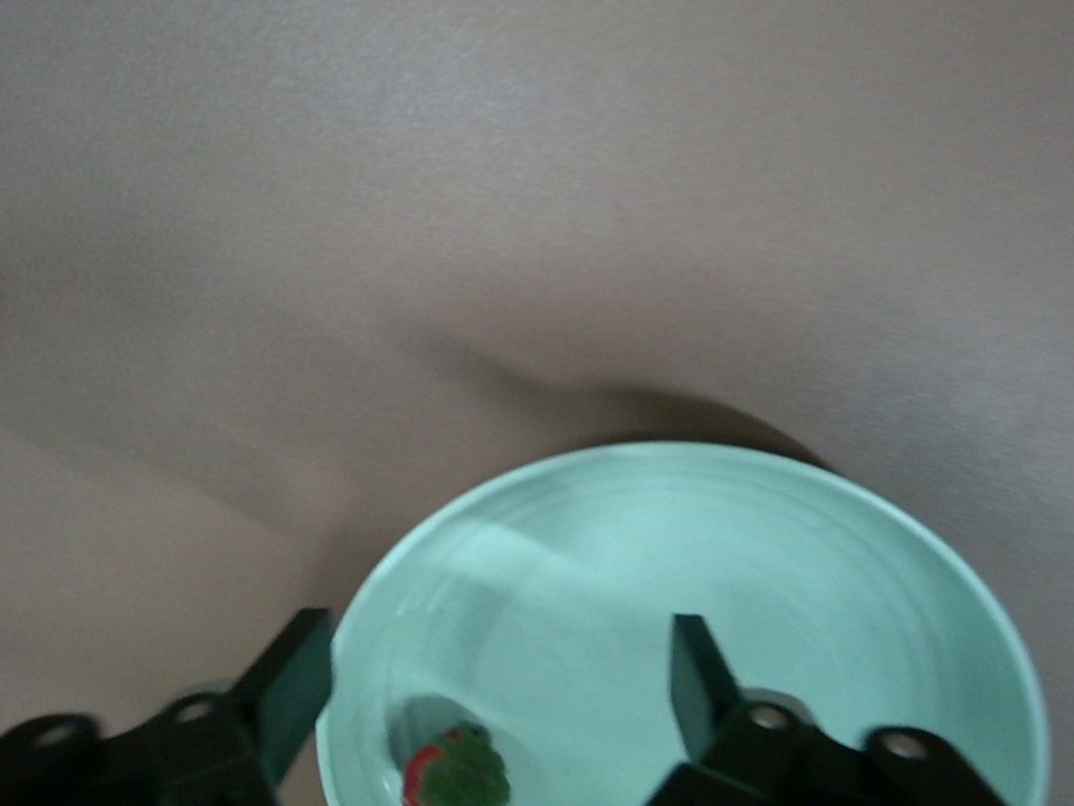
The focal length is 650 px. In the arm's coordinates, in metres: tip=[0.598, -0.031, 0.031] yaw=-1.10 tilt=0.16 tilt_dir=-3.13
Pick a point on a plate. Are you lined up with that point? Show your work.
Plate: pixel (516, 617)
Going straight down, the gripper lands at: (515, 593)
Error right in the picture ≈ -0.001 m
Error up in the picture ≈ -0.008 m
Picture right, in the arm's axes = (cos(yaw), sin(yaw)) = (cos(-1.10), sin(-1.10)) = (0.454, -0.891)
Picture up, in the arm's axes = (-sin(yaw), cos(yaw)) = (0.891, 0.454)
Move = error right × picture right + error up × picture up = -0.001 × (0.454, -0.891) + (-0.008) × (0.891, 0.454) = (-0.008, -0.003) m
New position = tip + move = (0.598, -0.031) + (-0.008, -0.003) = (0.590, -0.034) m
Distance to move = √((-0.008)² + (-0.003)²) = 0.009 m
Lined up (within 0.02 m)? 0.009 < 0.02, so yes
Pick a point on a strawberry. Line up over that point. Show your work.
Strawberry: pixel (457, 771)
Going straight down, the gripper lands at: (515, 593)
Error right in the picture ≈ -0.018 m
Error up in the picture ≈ -0.050 m
Picture right, in the arm's axes = (cos(yaw), sin(yaw)) = (cos(-1.10), sin(-1.10)) = (0.454, -0.891)
Picture up, in the arm's axes = (-sin(yaw), cos(yaw)) = (0.891, 0.454)
Move = error right × picture right + error up × picture up = -0.018 × (0.454, -0.891) + (-0.050) × (0.891, 0.454) = (-0.053, -0.007) m
New position = tip + move = (0.598, -0.031) + (-0.053, -0.007) = (0.545, -0.038) m
Distance to move = √((-0.053)² + (-0.007)²) = 0.053 m
Lined up before moving (within 0.02 m)? 0.053 ≥ 0.02, so no
